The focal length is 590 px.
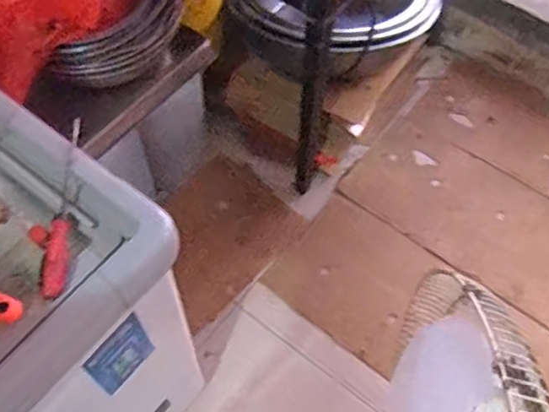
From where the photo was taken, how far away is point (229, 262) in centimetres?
159.1

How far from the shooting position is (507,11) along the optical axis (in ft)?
5.914

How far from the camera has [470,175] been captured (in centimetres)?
172.0

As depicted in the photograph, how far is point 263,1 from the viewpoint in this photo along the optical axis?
1670 mm

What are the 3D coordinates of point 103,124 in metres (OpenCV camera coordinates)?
(-0.374, -0.178, 1.272)

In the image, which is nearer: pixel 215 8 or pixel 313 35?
pixel 313 35

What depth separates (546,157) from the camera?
173.8cm

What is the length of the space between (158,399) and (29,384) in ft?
1.560

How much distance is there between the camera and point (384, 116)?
5.928 feet

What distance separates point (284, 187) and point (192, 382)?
0.593m

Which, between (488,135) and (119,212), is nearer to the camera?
(119,212)

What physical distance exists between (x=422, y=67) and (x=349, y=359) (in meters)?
1.012

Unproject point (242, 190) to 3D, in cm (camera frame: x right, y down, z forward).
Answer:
(-9.2, -4.4, 167.5)

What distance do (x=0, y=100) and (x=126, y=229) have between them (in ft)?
0.903

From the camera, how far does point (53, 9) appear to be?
1130 mm

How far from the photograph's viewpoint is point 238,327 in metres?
1.458

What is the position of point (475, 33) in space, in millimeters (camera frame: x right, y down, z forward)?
(626, -538, 1856)

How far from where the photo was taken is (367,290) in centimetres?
157.0

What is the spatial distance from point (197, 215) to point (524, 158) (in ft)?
3.171

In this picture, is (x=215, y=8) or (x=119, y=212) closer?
(x=119, y=212)

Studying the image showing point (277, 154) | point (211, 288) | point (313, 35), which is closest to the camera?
point (313, 35)

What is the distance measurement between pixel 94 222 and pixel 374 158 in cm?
110.4

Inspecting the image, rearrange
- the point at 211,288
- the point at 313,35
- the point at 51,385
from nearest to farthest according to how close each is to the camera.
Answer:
1. the point at 51,385
2. the point at 313,35
3. the point at 211,288
